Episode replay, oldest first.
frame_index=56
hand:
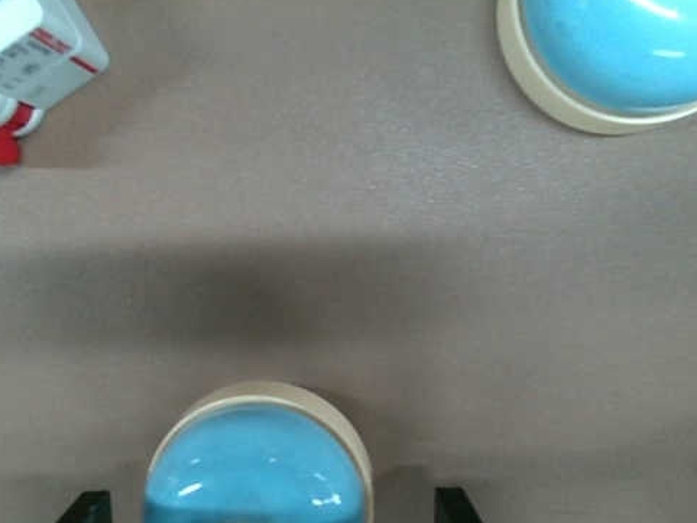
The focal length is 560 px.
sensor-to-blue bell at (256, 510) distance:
5.0 in
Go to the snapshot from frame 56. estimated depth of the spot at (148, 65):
6.0 in
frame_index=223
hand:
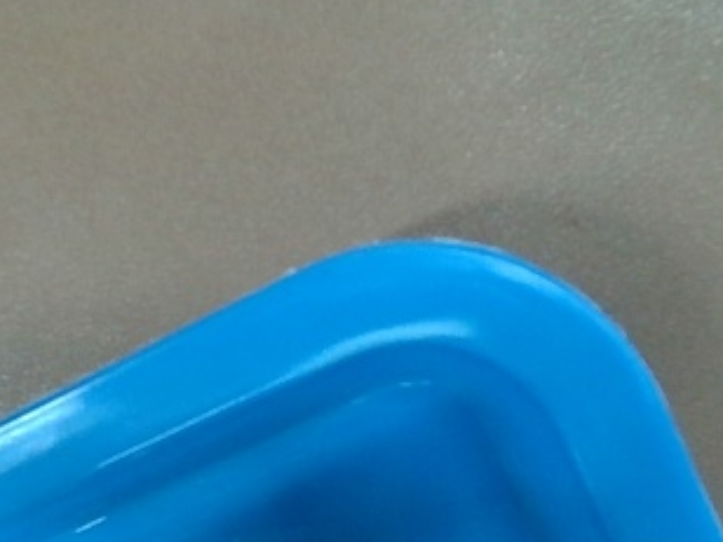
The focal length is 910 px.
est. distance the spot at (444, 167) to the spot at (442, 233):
0.4 in
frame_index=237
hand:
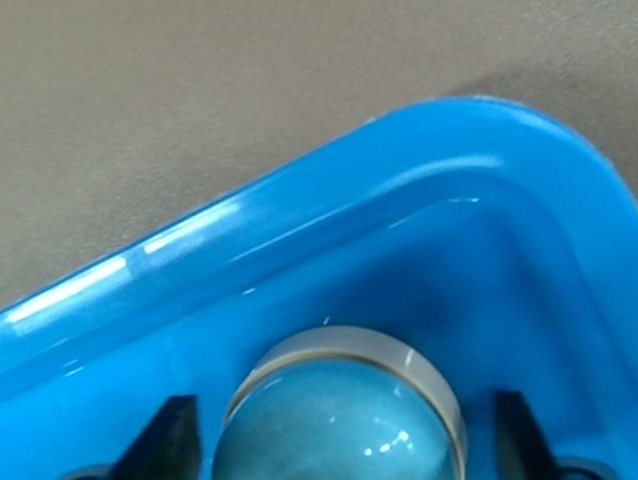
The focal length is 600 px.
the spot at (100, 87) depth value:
6.5 in
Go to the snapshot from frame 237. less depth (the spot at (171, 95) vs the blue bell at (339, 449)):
the blue bell at (339, 449)
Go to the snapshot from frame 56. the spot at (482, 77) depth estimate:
6.0 in
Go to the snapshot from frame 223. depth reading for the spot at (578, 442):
5.0 in
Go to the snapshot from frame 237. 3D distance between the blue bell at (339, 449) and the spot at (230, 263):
1.8 in
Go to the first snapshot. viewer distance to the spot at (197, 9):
6.0 in
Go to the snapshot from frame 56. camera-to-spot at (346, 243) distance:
6.1 in
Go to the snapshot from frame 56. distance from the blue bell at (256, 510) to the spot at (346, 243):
2.9 in
